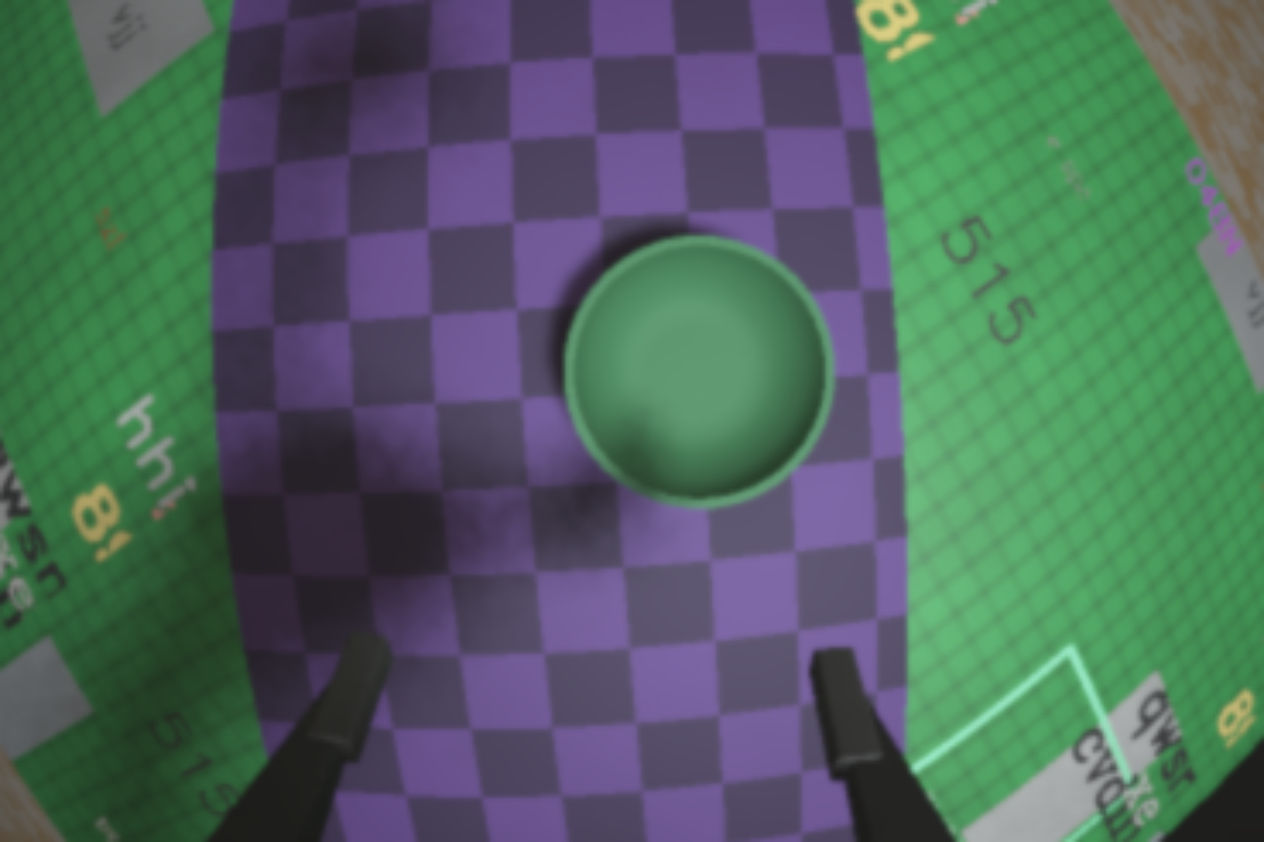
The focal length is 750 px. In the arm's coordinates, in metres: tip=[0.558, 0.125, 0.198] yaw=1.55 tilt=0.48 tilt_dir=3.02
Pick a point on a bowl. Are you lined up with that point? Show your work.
Bowl: at (700, 371)
Where the gripper would land: (601, 524)
Offset right in the image ≈ 0.034 m
Offset up in the image ≈ 0.055 m
Image right, in the arm's axes = (cos(yaw), sin(yaw)) = (cos(1.55), sin(1.55)) = (0.021, 1.000)
Image up, in the arm's axes = (-sin(yaw), cos(yaw)) = (-1.000, 0.021)
Move = offset right × image right + offset up × image up = 0.034 × (0.021, 1.000) + 0.055 × (-1.000, 0.021) = (-0.054, 0.035) m
Target = tip + move = (0.558, 0.125) + (-0.054, 0.035) = (0.504, 0.160) m
Distance to move = √((-0.054)² + 0.035²) = 0.064 m
Lined up (within 0.02 m)? 0.064 ≥ 0.02, so no
